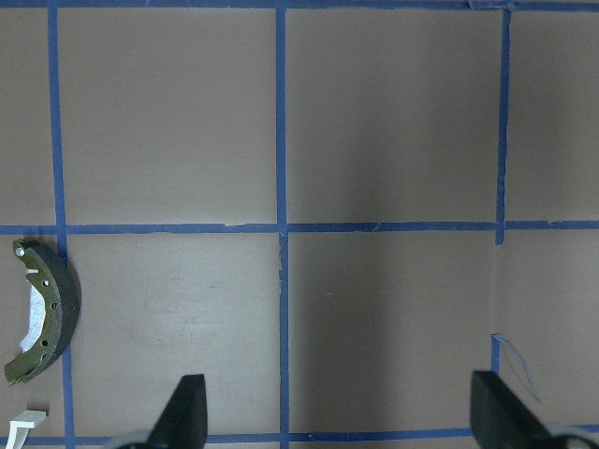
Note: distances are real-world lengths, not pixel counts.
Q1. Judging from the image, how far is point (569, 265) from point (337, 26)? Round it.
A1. 37 centimeters

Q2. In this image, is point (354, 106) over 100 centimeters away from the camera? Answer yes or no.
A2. no

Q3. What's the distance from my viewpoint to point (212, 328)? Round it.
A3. 48 centimeters

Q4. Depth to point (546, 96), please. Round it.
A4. 48 centimeters

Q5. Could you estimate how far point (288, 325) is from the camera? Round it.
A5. 49 centimeters

